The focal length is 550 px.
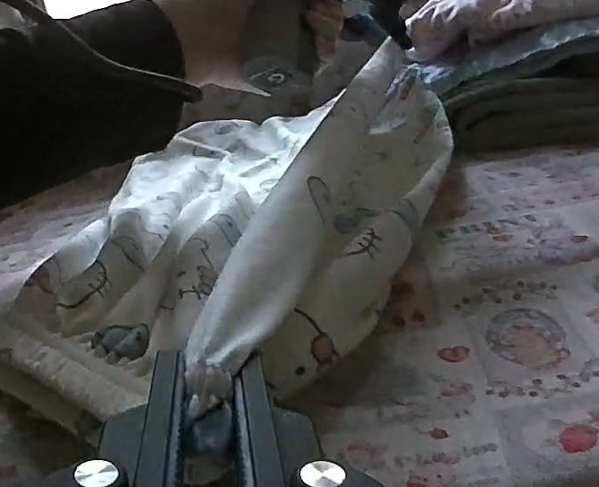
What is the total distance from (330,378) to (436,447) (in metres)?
0.05

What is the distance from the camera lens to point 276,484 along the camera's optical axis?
80 mm

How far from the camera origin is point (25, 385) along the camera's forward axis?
6.29 inches

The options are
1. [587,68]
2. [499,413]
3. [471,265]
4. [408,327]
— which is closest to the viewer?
[499,413]

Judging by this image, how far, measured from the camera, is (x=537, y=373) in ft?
0.51

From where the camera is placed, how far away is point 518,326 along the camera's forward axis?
0.18 metres

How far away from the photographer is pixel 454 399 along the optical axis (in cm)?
15.4

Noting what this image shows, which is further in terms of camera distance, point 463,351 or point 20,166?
point 20,166

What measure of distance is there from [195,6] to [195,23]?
1.1 cm

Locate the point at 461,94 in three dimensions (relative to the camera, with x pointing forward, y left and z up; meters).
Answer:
(0.398, -0.126, 0.110)

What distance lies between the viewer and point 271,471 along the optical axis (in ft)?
0.27

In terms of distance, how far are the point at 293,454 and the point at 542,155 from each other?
12.55 inches

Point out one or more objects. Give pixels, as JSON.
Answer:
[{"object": "black cable", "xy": [29, 3]}]

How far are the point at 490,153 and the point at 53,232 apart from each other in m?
0.33

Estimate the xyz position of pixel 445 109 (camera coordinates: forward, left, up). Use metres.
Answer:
(0.385, -0.108, 0.095)

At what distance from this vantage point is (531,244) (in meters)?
0.22

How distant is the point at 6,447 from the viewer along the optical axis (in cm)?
16.2
